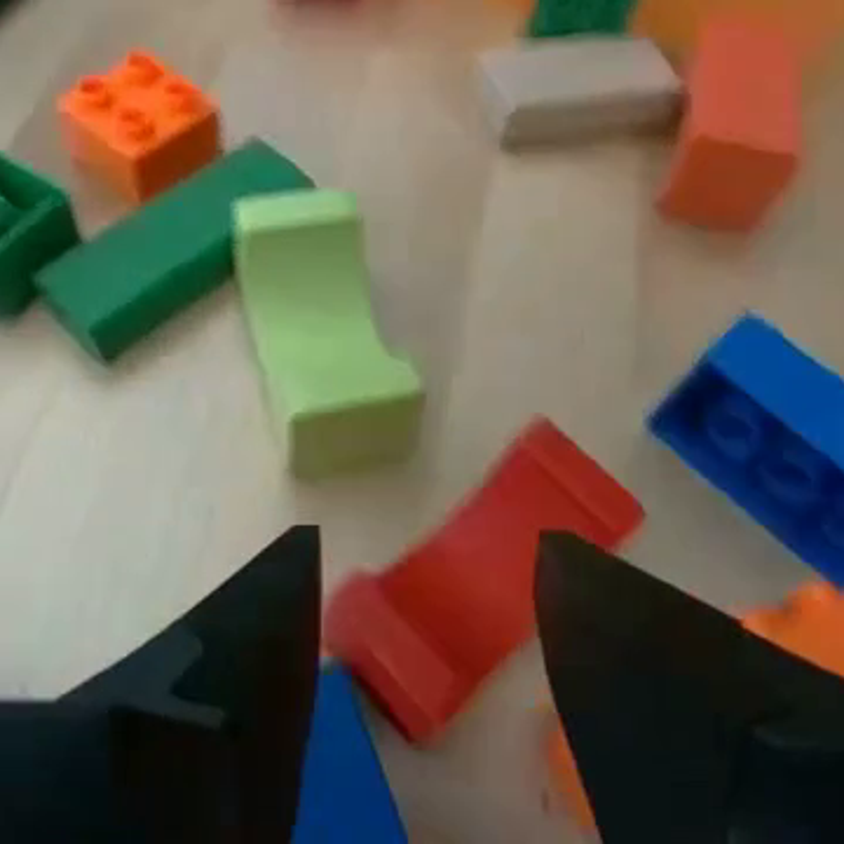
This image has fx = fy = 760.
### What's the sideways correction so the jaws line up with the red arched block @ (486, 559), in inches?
right 0.8 in

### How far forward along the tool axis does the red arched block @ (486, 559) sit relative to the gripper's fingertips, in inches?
1.6 in

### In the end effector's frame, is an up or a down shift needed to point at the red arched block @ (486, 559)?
down

